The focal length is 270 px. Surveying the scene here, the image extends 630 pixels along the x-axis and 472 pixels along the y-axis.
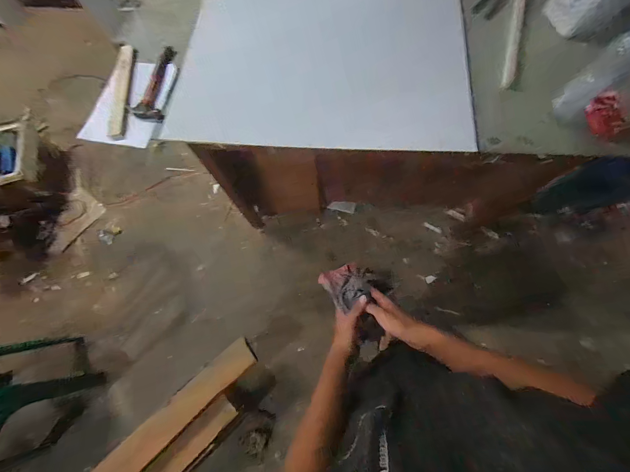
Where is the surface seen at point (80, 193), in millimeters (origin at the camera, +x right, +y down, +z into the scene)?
(-1325, -238, 1525)

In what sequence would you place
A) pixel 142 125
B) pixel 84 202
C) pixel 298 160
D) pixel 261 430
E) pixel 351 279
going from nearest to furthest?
pixel 351 279 → pixel 142 125 → pixel 261 430 → pixel 298 160 → pixel 84 202

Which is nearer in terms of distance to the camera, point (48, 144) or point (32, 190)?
point (32, 190)

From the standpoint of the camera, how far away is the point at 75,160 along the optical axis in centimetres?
171.2

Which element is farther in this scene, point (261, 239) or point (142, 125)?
point (261, 239)

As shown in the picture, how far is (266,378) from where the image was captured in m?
1.28

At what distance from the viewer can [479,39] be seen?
832mm

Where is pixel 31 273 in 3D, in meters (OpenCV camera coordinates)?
(-1.405, 0.187, 1.337)

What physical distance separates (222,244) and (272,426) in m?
0.91

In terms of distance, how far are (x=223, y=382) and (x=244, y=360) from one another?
0.381 feet

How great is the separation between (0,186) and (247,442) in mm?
1650

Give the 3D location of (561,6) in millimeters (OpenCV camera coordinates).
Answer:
(655, -612, 717)

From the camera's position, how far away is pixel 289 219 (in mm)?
1434

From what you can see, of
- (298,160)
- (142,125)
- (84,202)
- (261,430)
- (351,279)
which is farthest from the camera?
(84,202)

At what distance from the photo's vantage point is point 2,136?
1.46 metres

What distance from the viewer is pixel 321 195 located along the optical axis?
141.3cm

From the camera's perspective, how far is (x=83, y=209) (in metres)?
1.52

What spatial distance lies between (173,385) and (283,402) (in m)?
0.52

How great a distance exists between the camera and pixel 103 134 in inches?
29.57

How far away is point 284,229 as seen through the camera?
56.21 inches

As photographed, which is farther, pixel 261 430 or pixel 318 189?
pixel 318 189

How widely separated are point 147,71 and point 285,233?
2.822ft

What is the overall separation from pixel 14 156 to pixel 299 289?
1725 mm
